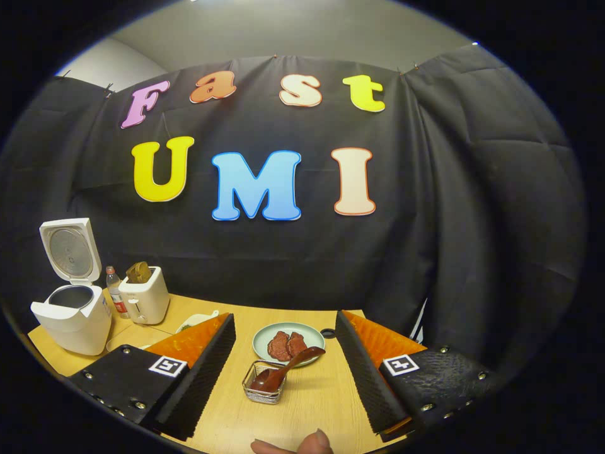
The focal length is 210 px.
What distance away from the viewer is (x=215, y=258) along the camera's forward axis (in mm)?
727

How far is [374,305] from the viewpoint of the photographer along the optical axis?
73.9cm

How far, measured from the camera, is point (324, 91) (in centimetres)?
70.1

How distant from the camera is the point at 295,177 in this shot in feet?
2.36

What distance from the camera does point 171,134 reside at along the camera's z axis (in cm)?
63.5

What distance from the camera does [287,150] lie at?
0.71 metres

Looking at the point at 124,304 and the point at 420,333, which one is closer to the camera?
the point at 124,304

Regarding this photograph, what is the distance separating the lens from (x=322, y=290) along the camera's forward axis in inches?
30.16

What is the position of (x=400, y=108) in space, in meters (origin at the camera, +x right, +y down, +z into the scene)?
(0.475, -0.629, 0.705)

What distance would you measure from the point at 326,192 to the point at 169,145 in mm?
682

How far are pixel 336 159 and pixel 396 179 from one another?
266 millimetres

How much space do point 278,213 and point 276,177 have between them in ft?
0.49

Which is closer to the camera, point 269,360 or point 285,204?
point 269,360

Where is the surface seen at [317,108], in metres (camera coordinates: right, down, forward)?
(0.073, -0.556, 0.704)

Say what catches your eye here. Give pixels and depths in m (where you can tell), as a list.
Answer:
- table (316,403)
- wooden spoon (284,372): 0.280 m

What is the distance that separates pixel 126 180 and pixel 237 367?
922 mm

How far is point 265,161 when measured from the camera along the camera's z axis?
70.4 cm
